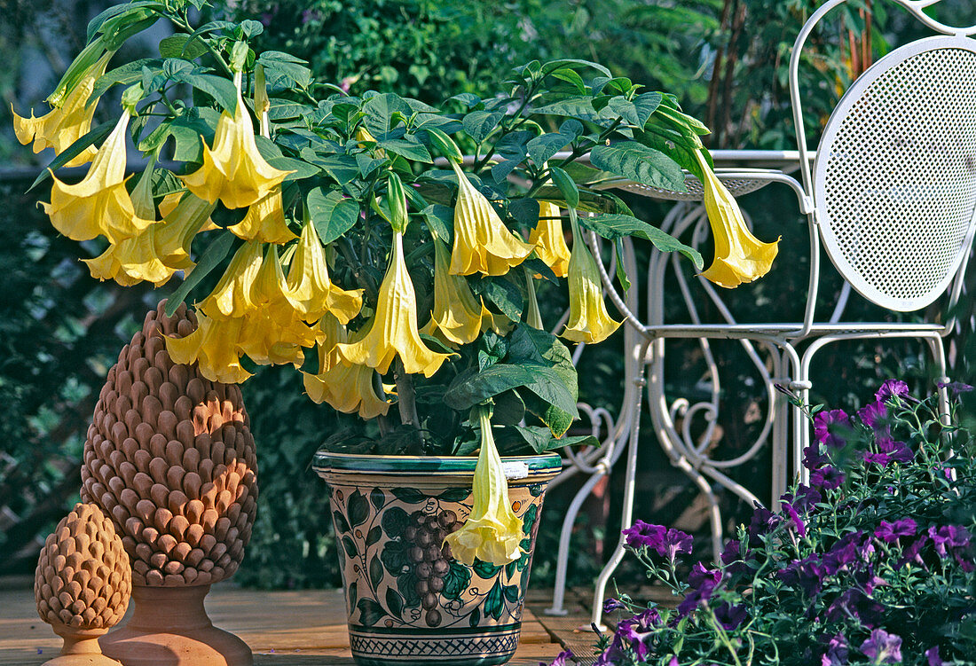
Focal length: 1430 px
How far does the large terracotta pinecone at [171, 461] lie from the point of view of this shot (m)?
That's 2.137 m.
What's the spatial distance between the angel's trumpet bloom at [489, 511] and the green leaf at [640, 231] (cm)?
47.7 cm
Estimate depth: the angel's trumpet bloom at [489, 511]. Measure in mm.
2044 mm from the camera.
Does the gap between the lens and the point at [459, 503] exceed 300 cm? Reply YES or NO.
NO.
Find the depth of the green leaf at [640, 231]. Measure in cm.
214.1 cm or so.
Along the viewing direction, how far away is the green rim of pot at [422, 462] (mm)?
The camera is 2140 mm from the green rim of pot at [422, 462].
